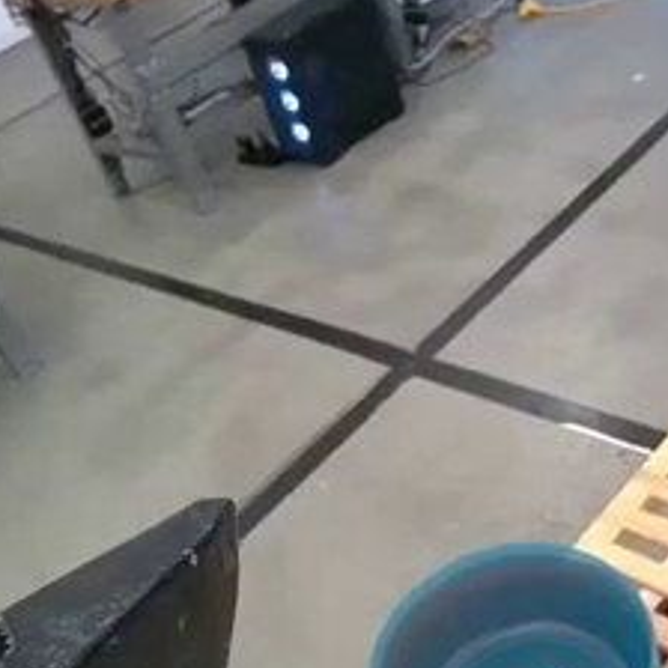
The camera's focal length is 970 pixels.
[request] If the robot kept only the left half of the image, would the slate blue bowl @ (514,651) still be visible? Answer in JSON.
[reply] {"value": "no"}
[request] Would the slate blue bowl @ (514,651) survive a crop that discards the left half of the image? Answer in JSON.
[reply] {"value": "yes"}
